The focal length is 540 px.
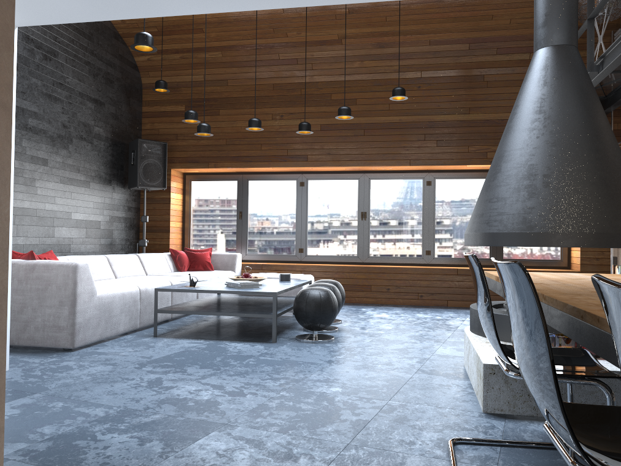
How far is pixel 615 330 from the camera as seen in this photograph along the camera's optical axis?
2.05 ft

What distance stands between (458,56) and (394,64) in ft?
2.85

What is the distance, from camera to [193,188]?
8771 millimetres

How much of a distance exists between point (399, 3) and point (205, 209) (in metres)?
4.19

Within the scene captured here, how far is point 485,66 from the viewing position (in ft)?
24.5

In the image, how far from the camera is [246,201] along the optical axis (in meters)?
8.57

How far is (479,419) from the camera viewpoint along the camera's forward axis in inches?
105

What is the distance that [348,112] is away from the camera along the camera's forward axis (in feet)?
20.1

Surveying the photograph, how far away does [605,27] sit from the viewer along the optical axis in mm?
6244

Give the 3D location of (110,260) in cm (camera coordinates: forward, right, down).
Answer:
(595, -218, 30)

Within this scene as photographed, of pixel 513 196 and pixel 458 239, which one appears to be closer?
pixel 513 196

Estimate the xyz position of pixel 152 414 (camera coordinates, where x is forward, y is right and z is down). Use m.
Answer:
(2.68, -0.78, 0.89)

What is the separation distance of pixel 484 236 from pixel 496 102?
4.54 metres

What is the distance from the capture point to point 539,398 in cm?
120

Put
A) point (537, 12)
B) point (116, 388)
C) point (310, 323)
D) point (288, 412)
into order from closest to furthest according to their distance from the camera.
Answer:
1. point (288, 412)
2. point (116, 388)
3. point (537, 12)
4. point (310, 323)

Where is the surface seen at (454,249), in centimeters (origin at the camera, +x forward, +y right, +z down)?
(797, 211, 24)

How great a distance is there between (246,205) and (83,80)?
115 inches

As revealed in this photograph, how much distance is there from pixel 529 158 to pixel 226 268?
5.16 metres

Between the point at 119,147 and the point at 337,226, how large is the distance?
3385 millimetres

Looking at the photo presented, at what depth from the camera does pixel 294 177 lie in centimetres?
843

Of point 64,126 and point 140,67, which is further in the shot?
point 140,67

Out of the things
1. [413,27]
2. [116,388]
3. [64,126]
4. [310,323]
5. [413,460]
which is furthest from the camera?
[413,27]

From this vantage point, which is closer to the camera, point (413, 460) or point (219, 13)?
point (413, 460)
